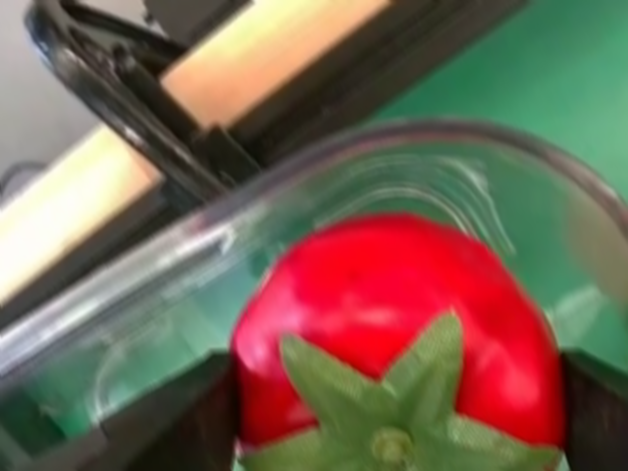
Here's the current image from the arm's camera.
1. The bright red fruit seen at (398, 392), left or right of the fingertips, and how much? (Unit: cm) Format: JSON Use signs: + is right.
{"right_cm": -0.3}
